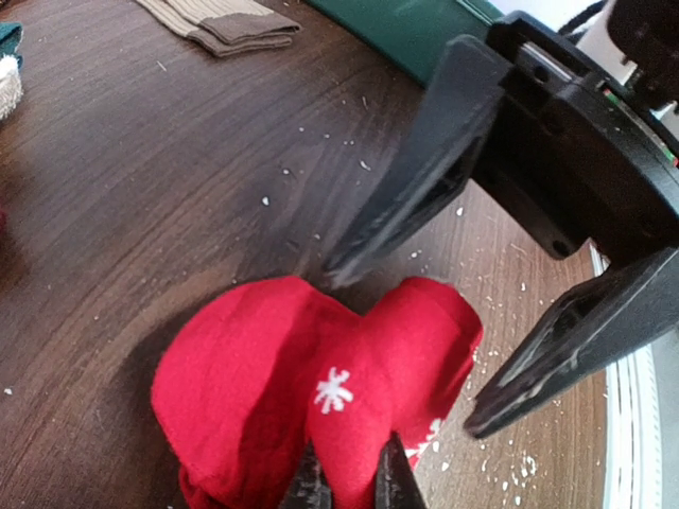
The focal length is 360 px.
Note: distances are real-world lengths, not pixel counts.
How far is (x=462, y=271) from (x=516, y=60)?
11.6cm

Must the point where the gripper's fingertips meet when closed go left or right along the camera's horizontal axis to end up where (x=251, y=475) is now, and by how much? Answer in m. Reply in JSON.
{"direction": "left", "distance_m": 0.027}

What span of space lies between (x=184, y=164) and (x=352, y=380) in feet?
0.35

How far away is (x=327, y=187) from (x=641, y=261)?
0.434 ft

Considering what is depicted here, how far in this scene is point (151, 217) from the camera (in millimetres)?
114

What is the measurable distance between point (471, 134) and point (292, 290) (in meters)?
0.07

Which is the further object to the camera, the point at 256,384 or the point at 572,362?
the point at 256,384

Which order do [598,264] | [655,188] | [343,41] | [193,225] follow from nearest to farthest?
1. [655,188]
2. [193,225]
3. [343,41]
4. [598,264]

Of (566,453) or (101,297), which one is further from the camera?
(566,453)

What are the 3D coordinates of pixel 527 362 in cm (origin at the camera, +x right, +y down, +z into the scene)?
(5.6, 3.1, 10.0)

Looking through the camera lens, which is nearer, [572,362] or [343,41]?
[572,362]

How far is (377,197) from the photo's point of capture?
9.1cm

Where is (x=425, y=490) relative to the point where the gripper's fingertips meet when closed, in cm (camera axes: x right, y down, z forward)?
(2.8, 3.4, 2.2)

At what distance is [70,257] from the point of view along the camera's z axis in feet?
0.30

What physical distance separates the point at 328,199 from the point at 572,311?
113 mm

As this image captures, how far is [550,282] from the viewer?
0.769ft

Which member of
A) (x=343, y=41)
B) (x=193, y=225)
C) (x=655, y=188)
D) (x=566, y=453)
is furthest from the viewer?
(x=343, y=41)

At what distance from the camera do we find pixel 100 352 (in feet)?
0.28

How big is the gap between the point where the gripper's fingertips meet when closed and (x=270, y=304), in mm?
50

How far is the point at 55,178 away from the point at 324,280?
11.4 cm

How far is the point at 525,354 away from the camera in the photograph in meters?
0.10

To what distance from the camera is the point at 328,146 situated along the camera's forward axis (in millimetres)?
179

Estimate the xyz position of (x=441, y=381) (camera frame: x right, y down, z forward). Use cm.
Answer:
(2.7, 3.4, 9.7)

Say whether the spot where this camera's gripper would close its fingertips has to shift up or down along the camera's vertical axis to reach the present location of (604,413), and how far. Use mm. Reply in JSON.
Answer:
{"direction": "down", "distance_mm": 57}

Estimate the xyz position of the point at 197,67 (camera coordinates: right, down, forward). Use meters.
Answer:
(-0.082, -0.107, 0.161)

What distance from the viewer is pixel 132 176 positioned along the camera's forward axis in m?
0.12

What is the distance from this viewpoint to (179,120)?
140mm
